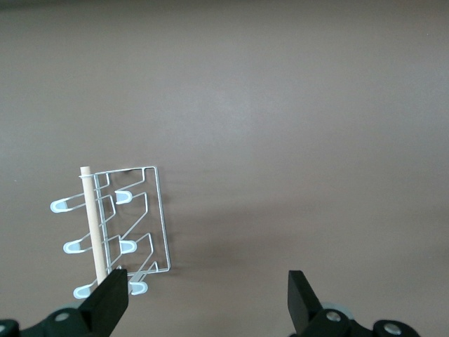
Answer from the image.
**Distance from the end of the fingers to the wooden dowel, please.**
About 31.3 centimetres.

